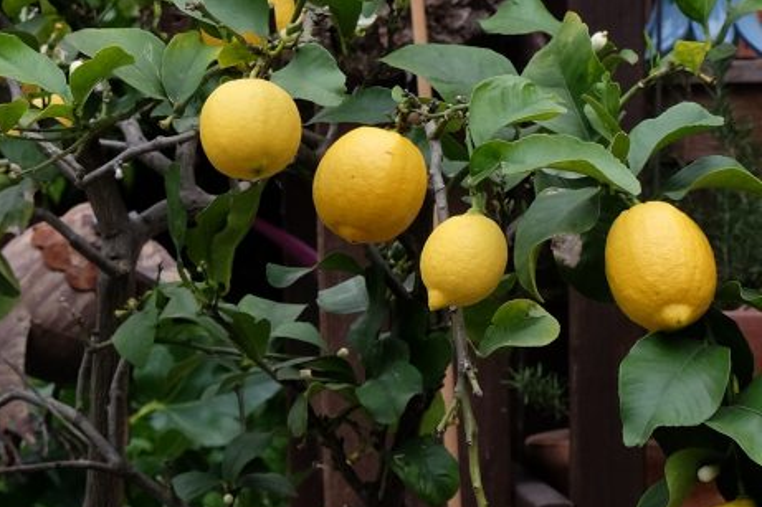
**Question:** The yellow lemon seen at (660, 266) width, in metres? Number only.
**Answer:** 0.06

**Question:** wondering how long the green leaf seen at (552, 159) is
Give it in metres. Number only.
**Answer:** 0.10

